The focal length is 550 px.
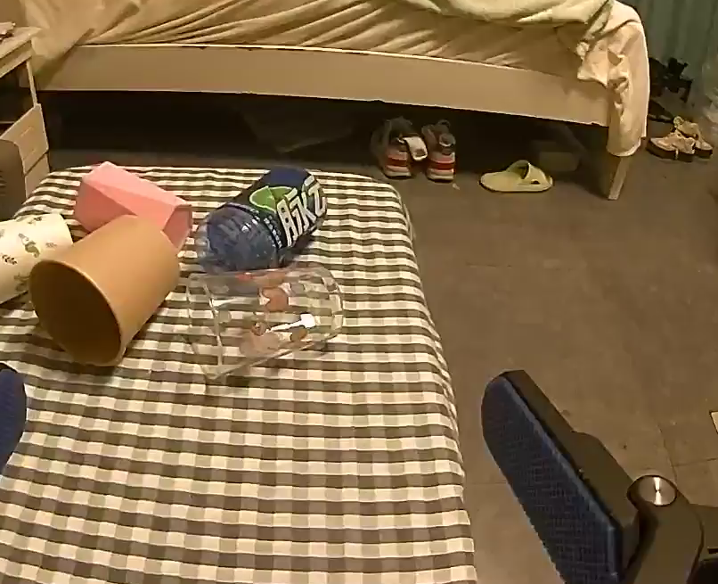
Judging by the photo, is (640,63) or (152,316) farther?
(640,63)

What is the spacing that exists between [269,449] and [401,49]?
49.40 inches

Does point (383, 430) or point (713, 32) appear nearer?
point (383, 430)

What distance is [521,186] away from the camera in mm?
1616

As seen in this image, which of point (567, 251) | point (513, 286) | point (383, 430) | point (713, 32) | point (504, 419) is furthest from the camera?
point (713, 32)

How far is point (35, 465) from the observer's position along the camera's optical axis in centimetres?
29.2

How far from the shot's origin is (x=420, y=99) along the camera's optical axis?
1424mm

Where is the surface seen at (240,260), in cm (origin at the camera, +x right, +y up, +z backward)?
(-9.1, 2.4, -42.1)

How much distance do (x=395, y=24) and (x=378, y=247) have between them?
1025mm

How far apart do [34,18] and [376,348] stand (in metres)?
1.438

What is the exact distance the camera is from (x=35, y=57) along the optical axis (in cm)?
122.3

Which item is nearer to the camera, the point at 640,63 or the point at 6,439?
the point at 6,439

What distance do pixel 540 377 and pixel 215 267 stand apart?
849mm

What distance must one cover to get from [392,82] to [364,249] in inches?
40.51

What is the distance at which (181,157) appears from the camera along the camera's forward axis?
1.573 m

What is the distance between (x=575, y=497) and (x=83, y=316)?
1.210ft

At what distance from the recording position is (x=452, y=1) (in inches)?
49.10

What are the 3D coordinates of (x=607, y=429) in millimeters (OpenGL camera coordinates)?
(504, -283, -1000)

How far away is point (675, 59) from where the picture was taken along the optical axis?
2.744 m

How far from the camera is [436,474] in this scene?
1.106ft

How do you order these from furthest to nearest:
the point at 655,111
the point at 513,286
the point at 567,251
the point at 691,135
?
the point at 655,111 → the point at 691,135 → the point at 567,251 → the point at 513,286

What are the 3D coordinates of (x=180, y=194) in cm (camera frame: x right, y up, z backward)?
(-18.1, 9.8, -53.4)

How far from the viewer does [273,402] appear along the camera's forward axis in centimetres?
36.4
